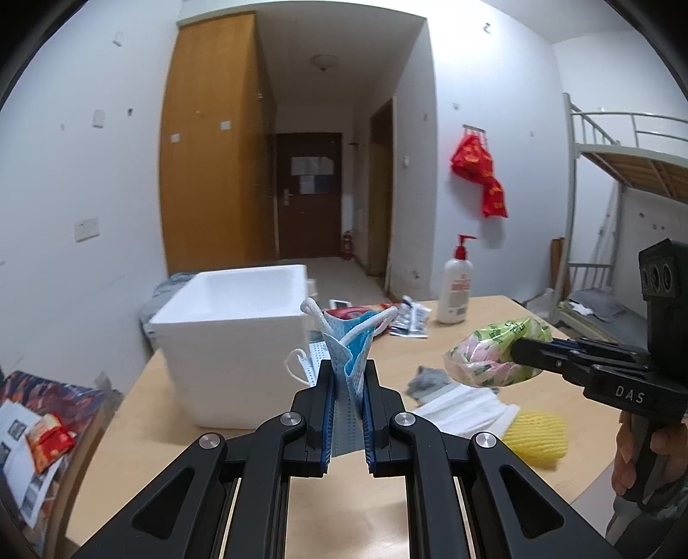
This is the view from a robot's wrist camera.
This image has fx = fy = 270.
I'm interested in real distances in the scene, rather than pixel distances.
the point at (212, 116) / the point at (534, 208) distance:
253.2cm.
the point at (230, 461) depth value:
6.3cm.
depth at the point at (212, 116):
122.7cm.
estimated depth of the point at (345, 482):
23.2cm.
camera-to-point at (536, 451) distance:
21.0cm.
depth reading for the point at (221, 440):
6.6cm.
